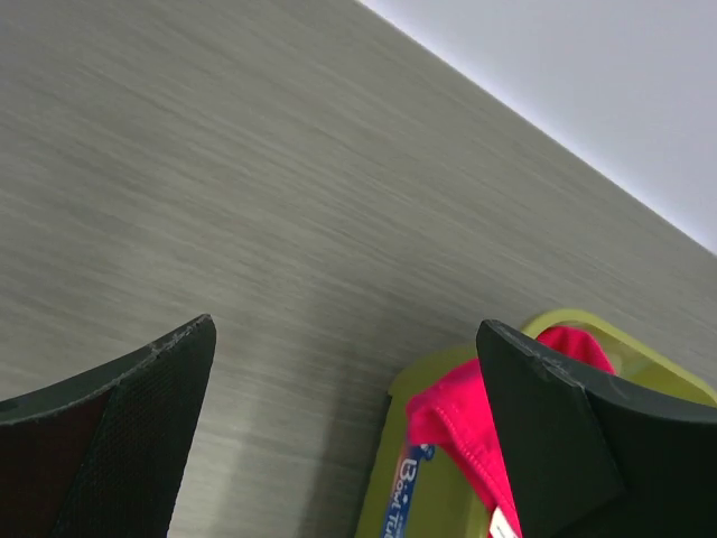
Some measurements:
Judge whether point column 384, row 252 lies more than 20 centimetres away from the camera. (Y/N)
Y.
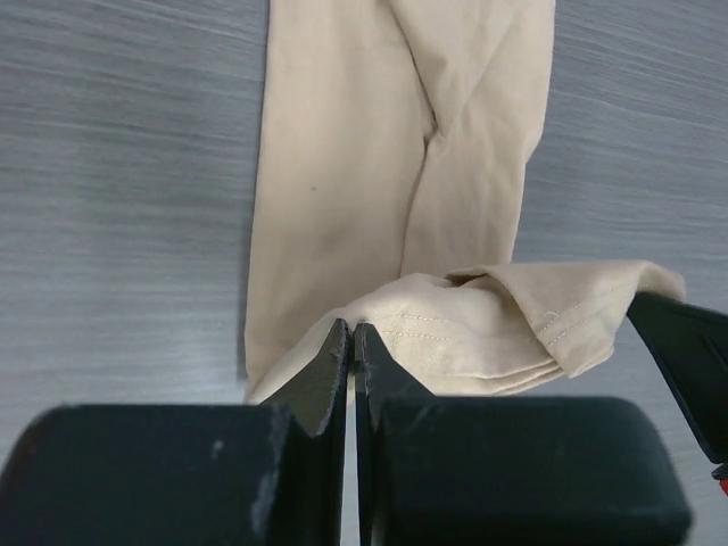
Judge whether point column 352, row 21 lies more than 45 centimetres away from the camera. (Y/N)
N.
